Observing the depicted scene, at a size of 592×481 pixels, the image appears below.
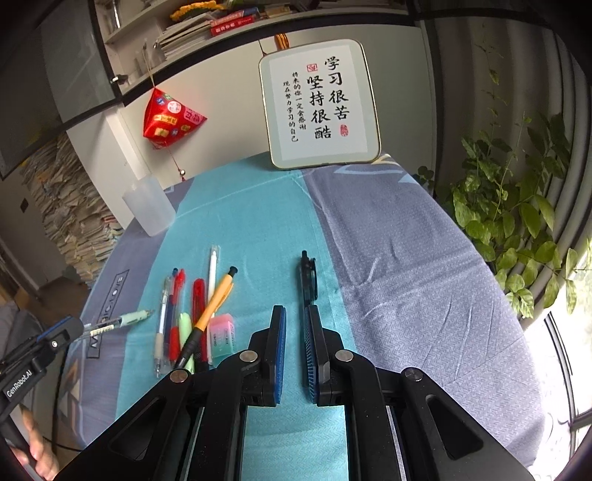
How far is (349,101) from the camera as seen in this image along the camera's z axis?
306mm

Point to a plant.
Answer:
(518,222)

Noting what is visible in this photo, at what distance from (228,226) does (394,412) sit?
0.963ft

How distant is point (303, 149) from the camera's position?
36.2 centimetres

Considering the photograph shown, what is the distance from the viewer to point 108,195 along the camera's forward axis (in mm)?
661

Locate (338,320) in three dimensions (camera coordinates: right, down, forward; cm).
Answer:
(3.5, 5.4, 17.3)

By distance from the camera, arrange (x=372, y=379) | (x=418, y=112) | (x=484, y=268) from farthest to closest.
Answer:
(x=418, y=112), (x=484, y=268), (x=372, y=379)

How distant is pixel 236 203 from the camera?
34.8 centimetres

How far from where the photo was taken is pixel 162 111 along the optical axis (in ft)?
1.51

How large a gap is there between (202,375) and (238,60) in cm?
73.1

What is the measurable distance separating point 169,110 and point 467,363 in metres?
0.76

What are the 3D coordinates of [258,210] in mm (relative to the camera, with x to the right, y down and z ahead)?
(-50, -60, 317)

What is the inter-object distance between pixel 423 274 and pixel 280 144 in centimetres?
31.7

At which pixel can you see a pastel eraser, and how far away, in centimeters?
(222, 335), 17.7 centimeters

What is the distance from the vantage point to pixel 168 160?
66.9 cm

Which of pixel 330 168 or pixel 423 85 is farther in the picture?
pixel 423 85

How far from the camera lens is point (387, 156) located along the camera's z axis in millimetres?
343

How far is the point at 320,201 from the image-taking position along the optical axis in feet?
0.96

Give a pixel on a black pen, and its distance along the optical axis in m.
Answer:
(308, 281), 0.202 m
